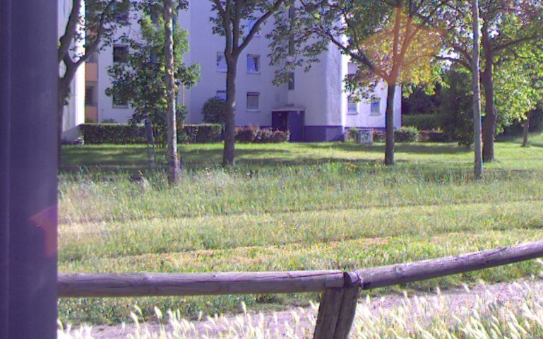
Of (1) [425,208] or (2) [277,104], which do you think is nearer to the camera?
(1) [425,208]

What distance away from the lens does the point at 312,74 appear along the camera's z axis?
51382mm

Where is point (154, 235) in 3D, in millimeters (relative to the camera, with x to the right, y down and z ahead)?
(-1375, 738, 8263)

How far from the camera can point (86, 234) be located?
819cm

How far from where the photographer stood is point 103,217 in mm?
10208

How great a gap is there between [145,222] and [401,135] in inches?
1868

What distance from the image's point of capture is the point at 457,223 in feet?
32.5

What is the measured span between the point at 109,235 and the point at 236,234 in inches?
59.3

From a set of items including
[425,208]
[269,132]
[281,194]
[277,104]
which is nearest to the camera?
[425,208]

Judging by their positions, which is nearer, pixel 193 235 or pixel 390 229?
pixel 193 235

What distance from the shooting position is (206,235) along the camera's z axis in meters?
8.47

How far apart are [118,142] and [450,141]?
24.3m

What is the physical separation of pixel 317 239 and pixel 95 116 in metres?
34.2

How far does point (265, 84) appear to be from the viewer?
5342 centimetres

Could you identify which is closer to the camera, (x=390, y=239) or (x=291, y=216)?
(x=390, y=239)

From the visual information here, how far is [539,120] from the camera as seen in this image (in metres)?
67.2

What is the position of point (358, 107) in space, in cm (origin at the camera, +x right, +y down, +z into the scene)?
(744, -509, 5912)

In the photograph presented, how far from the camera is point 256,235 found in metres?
8.78

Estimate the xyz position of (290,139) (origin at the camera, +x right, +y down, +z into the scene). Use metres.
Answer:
(1.21, -1.84, 43.56)

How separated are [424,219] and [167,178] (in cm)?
659

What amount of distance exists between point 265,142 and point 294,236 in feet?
102

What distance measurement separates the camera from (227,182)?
15424 mm

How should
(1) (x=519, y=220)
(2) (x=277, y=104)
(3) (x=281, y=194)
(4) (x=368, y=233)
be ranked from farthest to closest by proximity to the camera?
(2) (x=277, y=104) → (3) (x=281, y=194) → (1) (x=519, y=220) → (4) (x=368, y=233)
